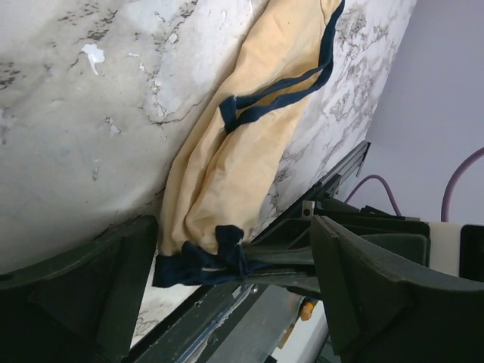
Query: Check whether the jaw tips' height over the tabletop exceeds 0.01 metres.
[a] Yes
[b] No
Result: [a] Yes
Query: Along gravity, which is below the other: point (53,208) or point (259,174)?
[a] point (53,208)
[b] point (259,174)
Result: [a] point (53,208)
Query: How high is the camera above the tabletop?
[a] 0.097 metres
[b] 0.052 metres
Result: [a] 0.097 metres
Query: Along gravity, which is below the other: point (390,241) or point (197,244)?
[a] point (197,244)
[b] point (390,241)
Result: [a] point (197,244)
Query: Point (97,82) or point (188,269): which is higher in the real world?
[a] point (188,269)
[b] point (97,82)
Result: [a] point (188,269)
